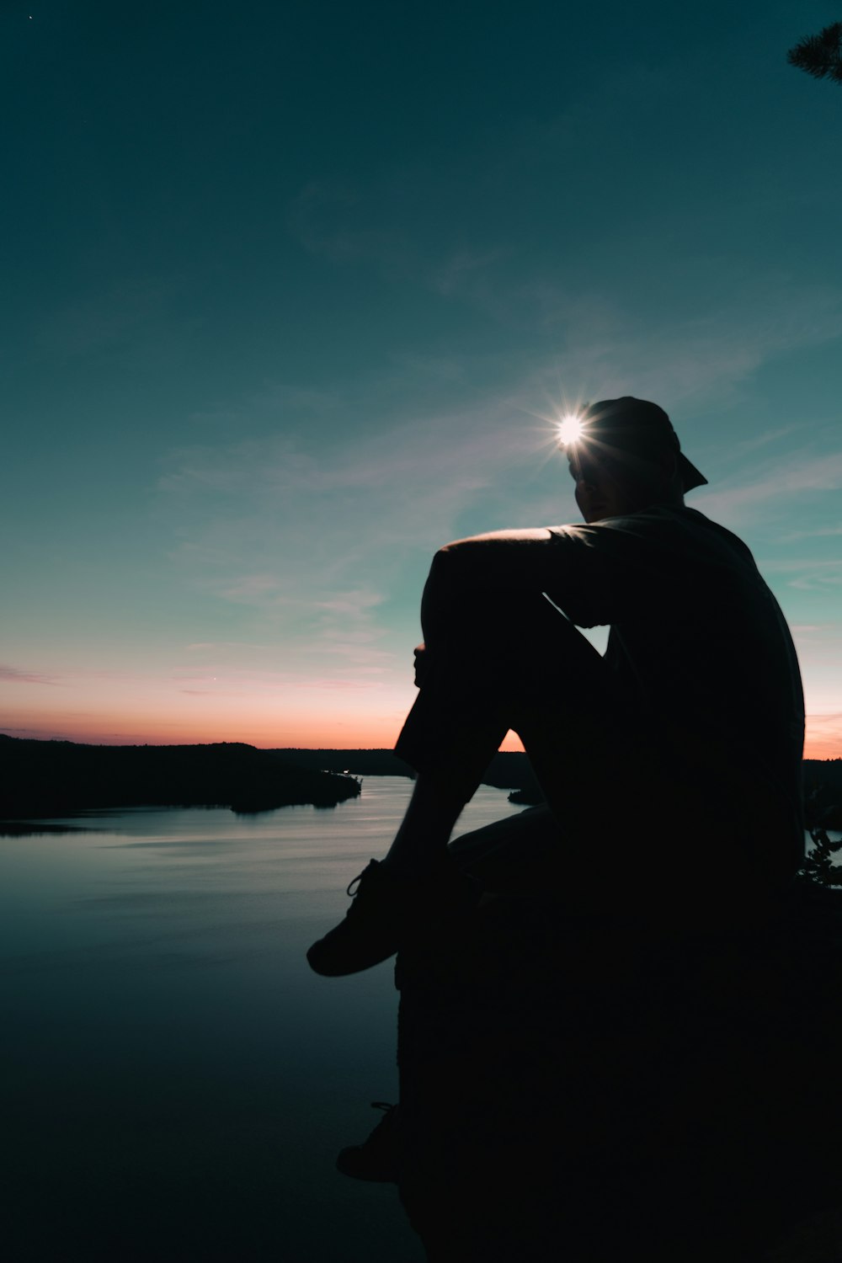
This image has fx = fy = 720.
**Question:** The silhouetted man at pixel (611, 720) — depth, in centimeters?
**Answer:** 106.8 centimeters

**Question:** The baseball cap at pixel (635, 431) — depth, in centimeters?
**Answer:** 148.0 centimeters

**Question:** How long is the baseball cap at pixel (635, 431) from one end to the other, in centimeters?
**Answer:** 29.4 centimeters

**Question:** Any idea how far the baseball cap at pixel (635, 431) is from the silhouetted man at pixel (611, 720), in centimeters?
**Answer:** 70.0 centimeters

